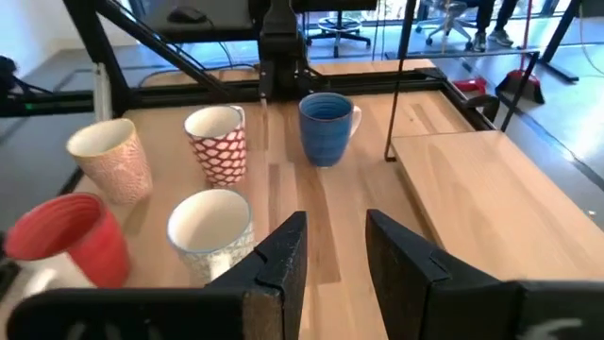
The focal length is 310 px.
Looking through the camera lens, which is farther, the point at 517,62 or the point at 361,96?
the point at 517,62

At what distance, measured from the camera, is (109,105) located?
62.6cm

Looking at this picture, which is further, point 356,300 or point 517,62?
point 517,62

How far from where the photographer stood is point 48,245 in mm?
333

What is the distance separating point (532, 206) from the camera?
393mm

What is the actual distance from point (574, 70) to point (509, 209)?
3230 millimetres

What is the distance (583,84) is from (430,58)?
1216mm

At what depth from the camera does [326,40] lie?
3.380m

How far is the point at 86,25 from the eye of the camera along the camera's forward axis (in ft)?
1.852

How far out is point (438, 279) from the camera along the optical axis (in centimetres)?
6.1

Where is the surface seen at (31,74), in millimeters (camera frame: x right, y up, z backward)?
(-2684, 932, -2950)

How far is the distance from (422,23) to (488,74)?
47.19 inches

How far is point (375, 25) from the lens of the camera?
3462 mm

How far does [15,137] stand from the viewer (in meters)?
2.197

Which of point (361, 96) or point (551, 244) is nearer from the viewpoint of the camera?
point (551, 244)

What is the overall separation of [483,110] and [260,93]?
47.2 cm

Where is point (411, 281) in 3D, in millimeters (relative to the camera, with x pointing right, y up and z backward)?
(23, -25, -69)
